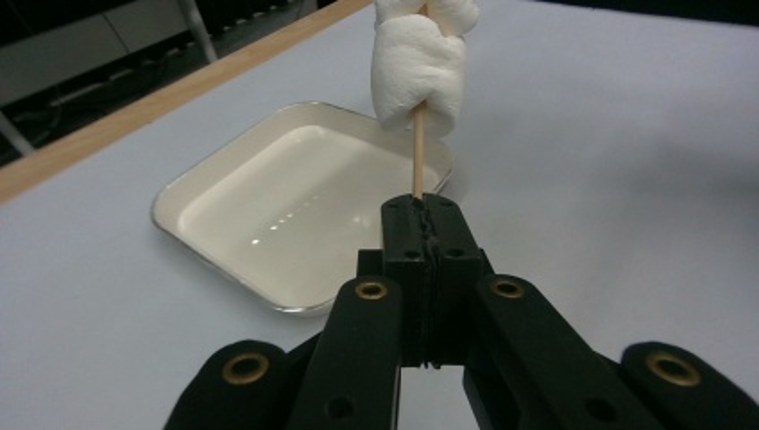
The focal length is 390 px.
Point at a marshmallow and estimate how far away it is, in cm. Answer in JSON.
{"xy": [417, 61], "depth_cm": 13.9}
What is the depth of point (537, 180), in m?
0.252
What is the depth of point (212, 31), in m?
2.009
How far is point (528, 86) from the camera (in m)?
0.330
